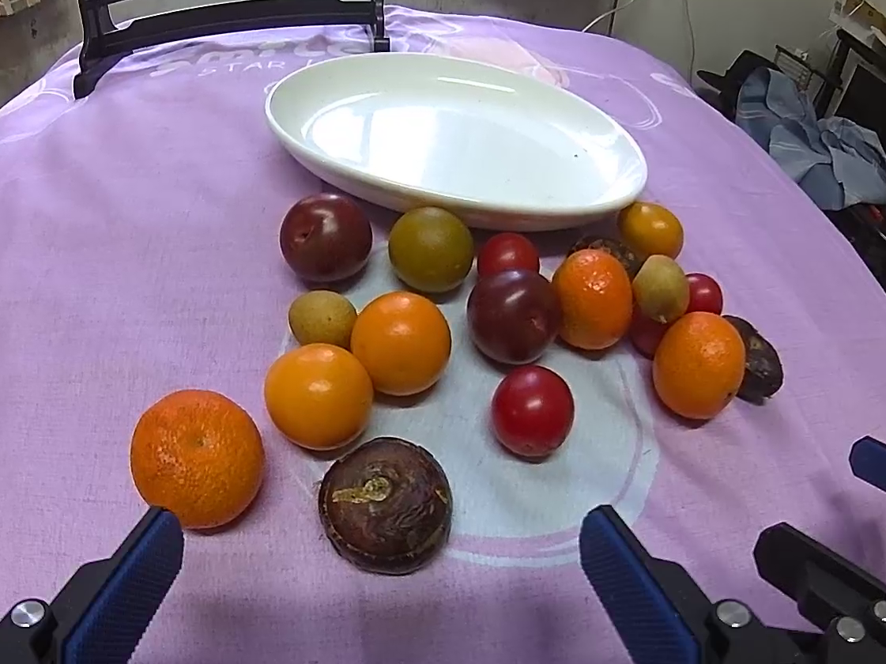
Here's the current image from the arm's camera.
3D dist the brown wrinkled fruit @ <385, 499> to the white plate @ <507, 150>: 27.1 cm
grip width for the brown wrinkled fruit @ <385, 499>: 3.9 cm
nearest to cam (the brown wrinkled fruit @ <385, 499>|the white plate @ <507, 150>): the brown wrinkled fruit
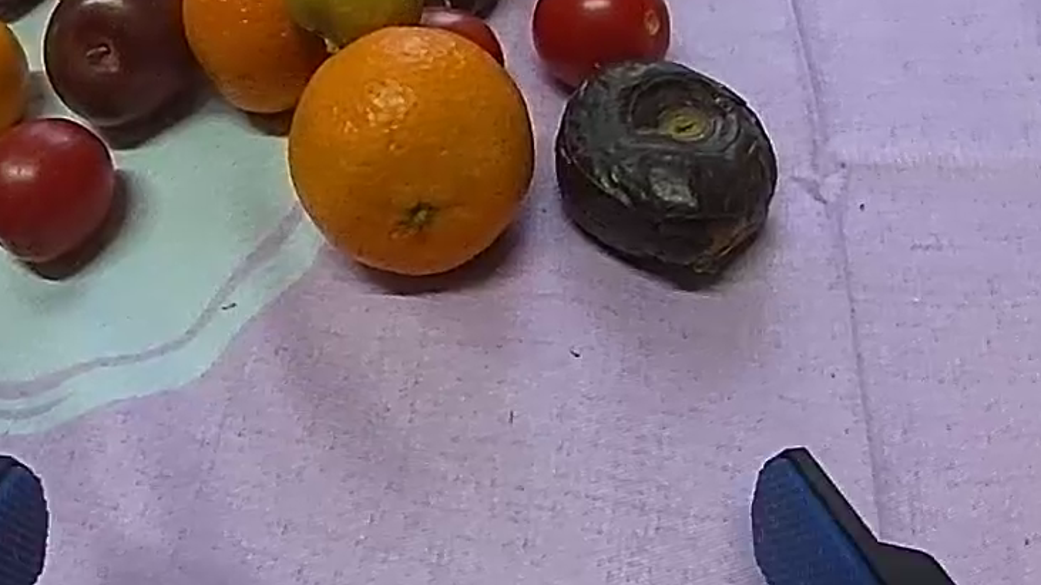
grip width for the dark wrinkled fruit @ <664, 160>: 4.2 cm
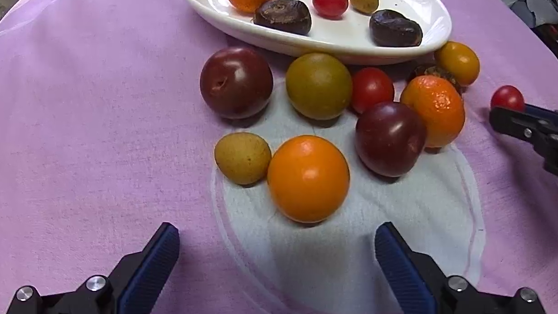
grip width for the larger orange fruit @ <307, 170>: 3.5 cm
